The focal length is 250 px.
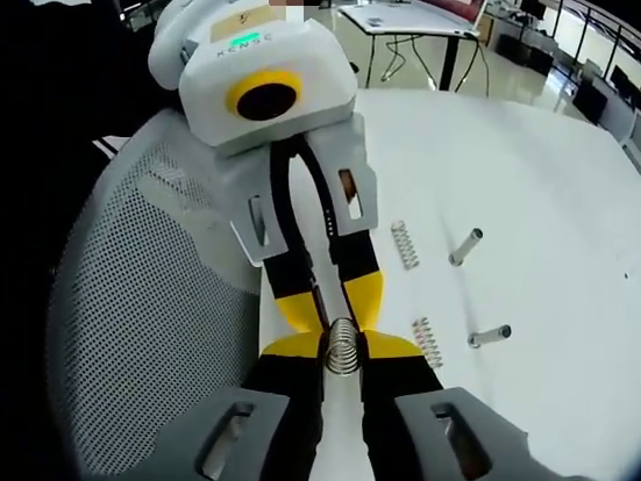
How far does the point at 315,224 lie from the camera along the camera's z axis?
0.925ft

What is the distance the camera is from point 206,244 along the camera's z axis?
9.13 inches

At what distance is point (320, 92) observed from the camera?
0.264ft

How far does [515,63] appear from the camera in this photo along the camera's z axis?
235.7 cm

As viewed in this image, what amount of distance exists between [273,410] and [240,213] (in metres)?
0.097

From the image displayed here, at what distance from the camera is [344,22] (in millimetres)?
2598

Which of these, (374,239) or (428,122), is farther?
(428,122)

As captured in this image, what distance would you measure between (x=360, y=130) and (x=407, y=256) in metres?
0.166

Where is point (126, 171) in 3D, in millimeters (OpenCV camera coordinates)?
(-164, -54, 153)

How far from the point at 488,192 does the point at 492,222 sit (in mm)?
52

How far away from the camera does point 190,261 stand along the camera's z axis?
0.687 ft

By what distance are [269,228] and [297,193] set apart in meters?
0.191

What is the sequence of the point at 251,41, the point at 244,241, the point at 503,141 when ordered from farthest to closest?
the point at 503,141 > the point at 244,241 > the point at 251,41

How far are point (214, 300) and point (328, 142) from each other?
0.619 feet

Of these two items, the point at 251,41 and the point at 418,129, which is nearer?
the point at 251,41

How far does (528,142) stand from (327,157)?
0.480 metres

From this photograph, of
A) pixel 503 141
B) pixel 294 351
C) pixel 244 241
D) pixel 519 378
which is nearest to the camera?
pixel 294 351

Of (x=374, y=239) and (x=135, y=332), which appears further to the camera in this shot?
(x=374, y=239)

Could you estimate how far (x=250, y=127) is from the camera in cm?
9.2

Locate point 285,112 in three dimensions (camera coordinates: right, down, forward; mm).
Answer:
(-13, -47, 82)

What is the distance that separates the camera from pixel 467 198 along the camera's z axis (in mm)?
278

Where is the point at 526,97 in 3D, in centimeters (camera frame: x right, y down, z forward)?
(258.6, -178.7, 188.1)

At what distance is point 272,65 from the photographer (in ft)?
0.200
